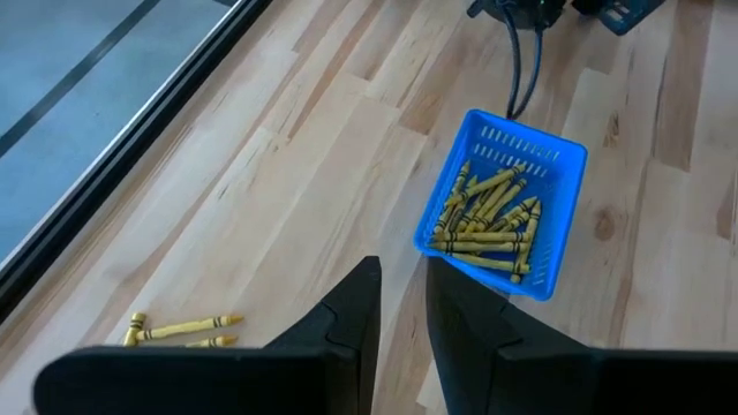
The yellow crayon at (224, 321): which way does the blue basket at (498, 143) have to move to get there, right or left?
A. left
B. right
A
To get the yellow crayon at (224, 321) to the blue basket at (498, 143), which way does it have to go in the frame: down or up?
A. down
B. up
B
